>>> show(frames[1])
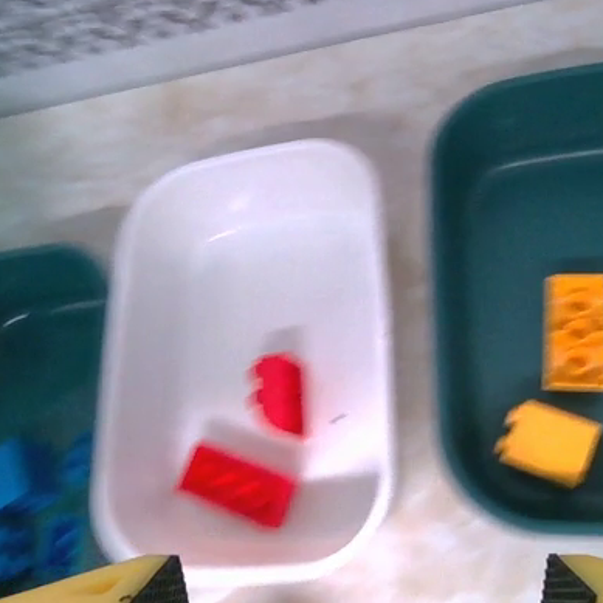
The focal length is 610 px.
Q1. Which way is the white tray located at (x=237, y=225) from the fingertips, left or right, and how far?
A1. It's 8.4 cm left.

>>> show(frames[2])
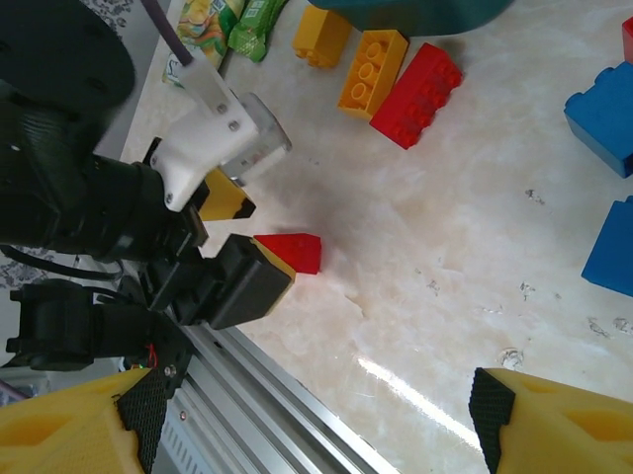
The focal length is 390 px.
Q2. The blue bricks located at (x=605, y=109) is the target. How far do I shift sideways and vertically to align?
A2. Adjust 13.8 cm right and 4.9 cm up.

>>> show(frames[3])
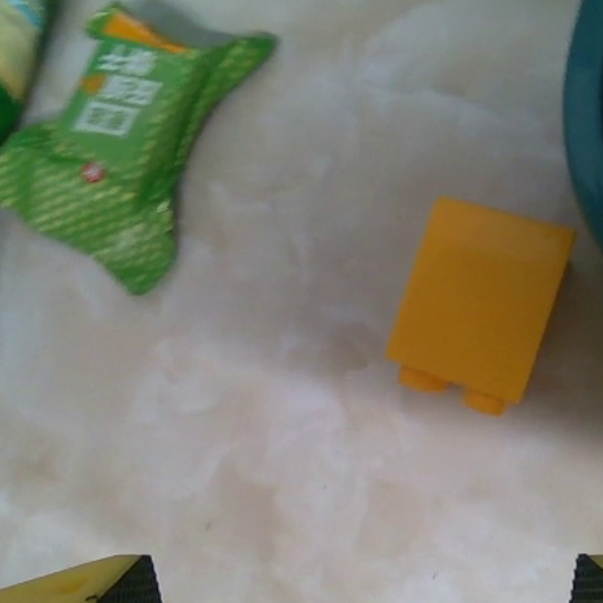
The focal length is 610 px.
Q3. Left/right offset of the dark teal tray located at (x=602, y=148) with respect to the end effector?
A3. Just about 3.6 cm right.

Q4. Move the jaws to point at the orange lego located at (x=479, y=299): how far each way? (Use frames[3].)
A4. That's 2.5 cm right and 2.6 cm up.

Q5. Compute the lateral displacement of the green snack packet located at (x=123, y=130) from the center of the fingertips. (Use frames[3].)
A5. 6.9 cm left, approximately.

